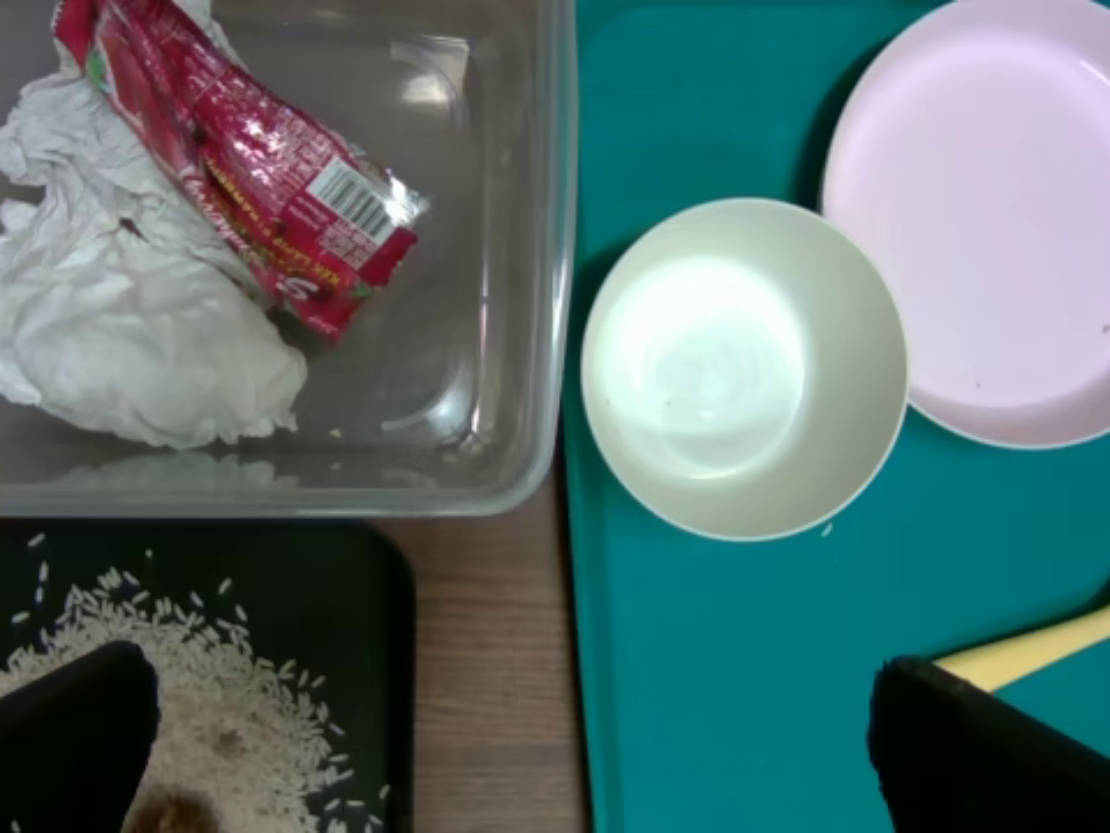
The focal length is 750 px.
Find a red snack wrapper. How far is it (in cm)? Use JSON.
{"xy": [311, 211], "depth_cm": 26.2}
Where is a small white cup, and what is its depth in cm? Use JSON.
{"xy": [748, 357], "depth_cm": 30.6}
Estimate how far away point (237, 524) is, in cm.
28.6
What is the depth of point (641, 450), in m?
0.299
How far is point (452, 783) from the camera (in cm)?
29.9
